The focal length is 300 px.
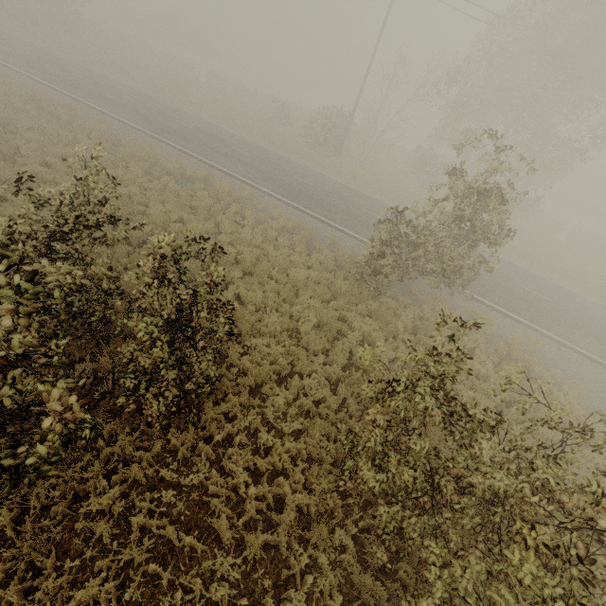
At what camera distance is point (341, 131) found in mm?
25328

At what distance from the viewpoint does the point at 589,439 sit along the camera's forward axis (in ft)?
13.5

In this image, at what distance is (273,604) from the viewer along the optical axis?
468 centimetres

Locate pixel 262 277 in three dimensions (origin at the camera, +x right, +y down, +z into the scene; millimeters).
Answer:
(-1462, -912, 11008)

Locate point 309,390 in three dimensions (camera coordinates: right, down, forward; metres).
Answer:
(0.17, 2.38, 8.22)

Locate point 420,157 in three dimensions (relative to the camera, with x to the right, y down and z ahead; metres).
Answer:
(10.05, -12.40, 25.84)

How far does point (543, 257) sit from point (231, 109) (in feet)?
98.6

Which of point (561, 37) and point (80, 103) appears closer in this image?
point (561, 37)

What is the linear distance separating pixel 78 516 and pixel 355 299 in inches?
358

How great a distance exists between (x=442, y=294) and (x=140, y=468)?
42.8 ft

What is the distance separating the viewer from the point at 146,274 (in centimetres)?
457

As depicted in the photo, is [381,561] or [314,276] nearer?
[381,561]

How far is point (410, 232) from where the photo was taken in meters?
9.97

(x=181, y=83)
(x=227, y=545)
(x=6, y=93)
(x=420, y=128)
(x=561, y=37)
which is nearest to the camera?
(x=227, y=545)

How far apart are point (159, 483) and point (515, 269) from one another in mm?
20683

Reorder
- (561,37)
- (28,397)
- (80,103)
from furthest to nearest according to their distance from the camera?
(80,103) → (561,37) → (28,397)

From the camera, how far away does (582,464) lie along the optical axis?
346 inches

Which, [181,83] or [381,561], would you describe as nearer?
[381,561]

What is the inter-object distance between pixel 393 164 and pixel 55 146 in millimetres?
28181

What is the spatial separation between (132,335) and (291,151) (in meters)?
22.3

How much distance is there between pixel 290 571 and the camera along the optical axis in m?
5.30
